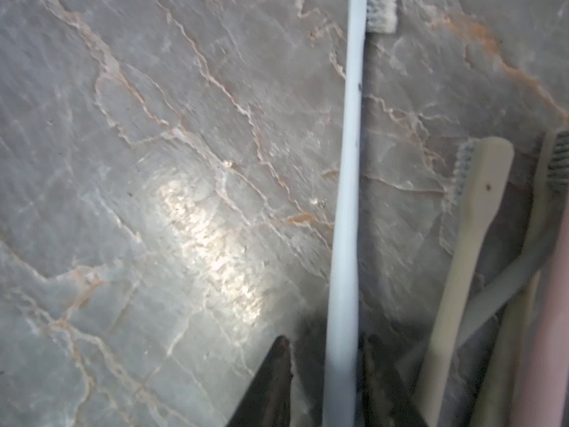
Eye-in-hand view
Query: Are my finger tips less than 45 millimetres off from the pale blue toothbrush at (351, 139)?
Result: No
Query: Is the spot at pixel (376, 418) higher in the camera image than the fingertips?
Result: No
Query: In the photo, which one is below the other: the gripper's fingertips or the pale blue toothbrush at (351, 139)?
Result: The gripper's fingertips
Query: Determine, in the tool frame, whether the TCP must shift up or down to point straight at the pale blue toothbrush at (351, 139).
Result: Up
